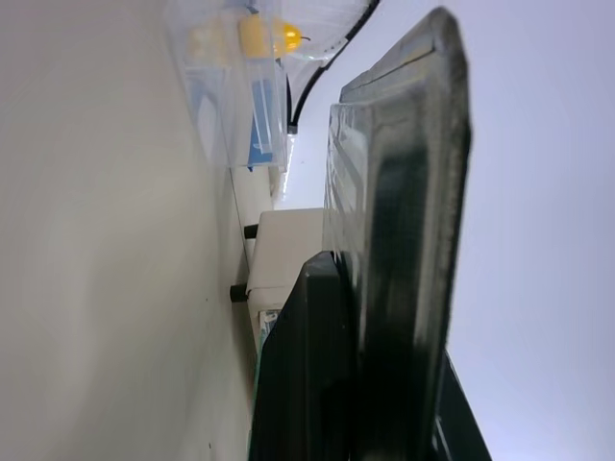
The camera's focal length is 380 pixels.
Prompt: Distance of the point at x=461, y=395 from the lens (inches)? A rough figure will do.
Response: It's roughly 3 in from the lens.

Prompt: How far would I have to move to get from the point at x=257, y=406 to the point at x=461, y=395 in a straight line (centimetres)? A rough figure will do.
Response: roughly 4 cm

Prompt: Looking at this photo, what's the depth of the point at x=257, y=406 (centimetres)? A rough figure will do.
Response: Around 6 cm.

